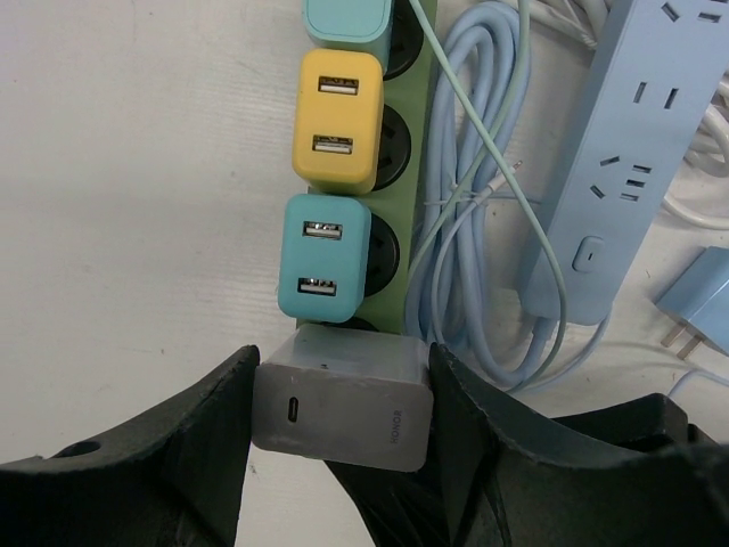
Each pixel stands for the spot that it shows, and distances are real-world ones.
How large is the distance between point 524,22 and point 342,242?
0.148 m

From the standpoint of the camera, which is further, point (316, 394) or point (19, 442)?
point (19, 442)

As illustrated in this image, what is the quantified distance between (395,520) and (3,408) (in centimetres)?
25.2

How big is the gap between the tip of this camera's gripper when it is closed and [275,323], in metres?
0.114

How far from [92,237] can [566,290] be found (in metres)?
0.250

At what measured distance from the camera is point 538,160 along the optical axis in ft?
0.762

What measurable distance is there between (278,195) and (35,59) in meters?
0.138

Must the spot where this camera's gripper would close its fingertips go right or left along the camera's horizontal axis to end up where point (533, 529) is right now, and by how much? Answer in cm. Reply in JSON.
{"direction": "right", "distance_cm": 2.9}

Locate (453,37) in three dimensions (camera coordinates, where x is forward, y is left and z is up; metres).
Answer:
(0.205, -0.038, 0.112)

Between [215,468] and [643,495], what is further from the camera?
[215,468]

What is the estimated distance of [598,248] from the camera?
20.4 cm

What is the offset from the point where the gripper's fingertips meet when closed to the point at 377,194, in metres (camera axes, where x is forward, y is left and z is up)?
(0.032, -0.010, 0.058)

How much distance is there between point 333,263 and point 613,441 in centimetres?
10.0

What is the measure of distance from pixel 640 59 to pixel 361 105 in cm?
11.7

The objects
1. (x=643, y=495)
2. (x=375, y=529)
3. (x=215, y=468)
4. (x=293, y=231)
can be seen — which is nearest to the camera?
(x=643, y=495)

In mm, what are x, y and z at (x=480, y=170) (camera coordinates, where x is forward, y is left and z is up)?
(215, -52, 52)

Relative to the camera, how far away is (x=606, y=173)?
18.9 cm

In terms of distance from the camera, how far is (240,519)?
281 mm

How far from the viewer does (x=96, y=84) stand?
22.5 centimetres

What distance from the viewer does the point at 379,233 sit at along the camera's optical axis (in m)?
0.179

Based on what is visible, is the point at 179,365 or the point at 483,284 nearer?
the point at 483,284

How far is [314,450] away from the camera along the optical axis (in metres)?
0.121

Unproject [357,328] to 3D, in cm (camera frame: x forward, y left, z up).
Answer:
(18.6, 0.6, -2.2)

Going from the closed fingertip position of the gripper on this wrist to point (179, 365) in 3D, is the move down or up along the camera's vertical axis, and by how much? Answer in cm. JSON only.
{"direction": "down", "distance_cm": 2.7}

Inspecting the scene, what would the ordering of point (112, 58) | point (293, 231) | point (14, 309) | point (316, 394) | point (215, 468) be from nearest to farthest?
1. point (215, 468)
2. point (316, 394)
3. point (293, 231)
4. point (112, 58)
5. point (14, 309)

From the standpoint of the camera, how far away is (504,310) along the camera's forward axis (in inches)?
9.83

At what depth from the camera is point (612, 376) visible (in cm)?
25.8
